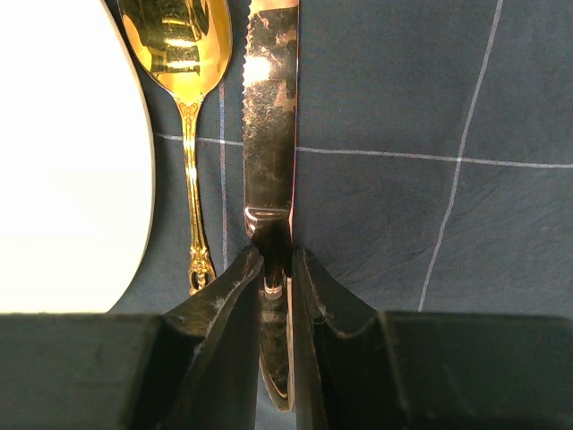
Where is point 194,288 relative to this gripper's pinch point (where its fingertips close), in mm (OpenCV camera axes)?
(-38, 16, 10)

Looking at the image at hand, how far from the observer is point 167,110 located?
129mm

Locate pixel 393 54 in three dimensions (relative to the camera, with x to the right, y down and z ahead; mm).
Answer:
(36, -52, 116)

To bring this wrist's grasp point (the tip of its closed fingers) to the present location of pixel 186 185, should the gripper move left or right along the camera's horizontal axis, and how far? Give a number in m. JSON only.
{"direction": "left", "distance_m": 0.037}

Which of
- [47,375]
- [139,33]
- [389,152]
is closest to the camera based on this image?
[47,375]

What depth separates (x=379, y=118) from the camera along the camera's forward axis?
124mm

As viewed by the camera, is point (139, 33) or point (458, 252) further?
point (458, 252)

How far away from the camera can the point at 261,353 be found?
16.2 cm

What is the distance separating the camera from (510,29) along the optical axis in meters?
0.110

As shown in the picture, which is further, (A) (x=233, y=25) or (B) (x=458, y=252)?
(B) (x=458, y=252)

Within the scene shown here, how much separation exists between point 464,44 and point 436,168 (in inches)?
1.65

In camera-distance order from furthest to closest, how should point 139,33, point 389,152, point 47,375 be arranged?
point 389,152 > point 139,33 > point 47,375

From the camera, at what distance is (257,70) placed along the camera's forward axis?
0.120 m

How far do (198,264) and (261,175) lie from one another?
5.1cm

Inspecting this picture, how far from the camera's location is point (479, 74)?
0.380ft

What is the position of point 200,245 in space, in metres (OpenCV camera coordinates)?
(-0.036, 0.014, 0.150)

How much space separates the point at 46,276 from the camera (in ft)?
0.513

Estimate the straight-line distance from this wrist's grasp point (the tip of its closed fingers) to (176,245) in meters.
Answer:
0.044

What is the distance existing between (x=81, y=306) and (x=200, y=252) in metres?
0.063

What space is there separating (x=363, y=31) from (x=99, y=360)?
118 mm

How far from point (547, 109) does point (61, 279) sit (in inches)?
8.02

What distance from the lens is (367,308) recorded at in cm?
8.3

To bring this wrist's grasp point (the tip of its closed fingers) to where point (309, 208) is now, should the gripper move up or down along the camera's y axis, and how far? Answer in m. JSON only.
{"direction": "up", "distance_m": 0.020}

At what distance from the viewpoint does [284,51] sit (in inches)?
4.60

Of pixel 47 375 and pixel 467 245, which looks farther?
pixel 467 245

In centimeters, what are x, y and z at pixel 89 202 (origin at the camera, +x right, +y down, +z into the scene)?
(-7.8, -0.4, 14.0)
